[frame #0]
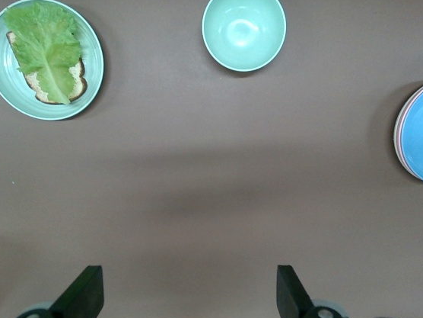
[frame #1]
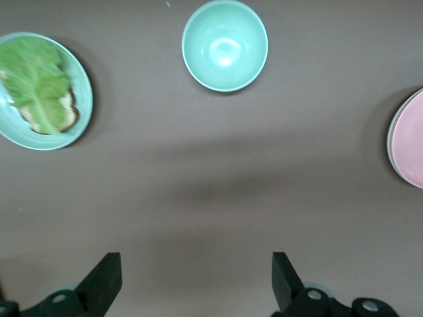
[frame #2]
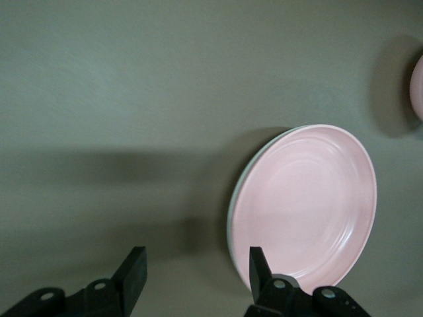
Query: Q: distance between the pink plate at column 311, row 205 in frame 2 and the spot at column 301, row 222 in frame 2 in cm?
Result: 2.3 cm
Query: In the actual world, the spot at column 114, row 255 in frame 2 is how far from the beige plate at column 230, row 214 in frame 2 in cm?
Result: 11.4 cm
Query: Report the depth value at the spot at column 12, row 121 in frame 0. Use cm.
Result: 54.5 cm
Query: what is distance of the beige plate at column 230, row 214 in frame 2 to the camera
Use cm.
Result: 25.0 cm
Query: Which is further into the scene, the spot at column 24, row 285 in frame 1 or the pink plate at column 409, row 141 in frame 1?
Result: the spot at column 24, row 285 in frame 1
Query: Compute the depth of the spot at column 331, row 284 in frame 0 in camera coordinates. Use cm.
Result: 62.2 cm
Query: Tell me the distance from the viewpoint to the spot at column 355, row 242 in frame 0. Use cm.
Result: 60.4 cm
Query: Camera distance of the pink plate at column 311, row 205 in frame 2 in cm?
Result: 29.7 cm
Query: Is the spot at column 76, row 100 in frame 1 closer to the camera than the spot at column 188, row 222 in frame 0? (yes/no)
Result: yes
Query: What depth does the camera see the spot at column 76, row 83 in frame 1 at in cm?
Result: 46.0 cm
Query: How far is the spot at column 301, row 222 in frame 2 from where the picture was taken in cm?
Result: 29.6 cm
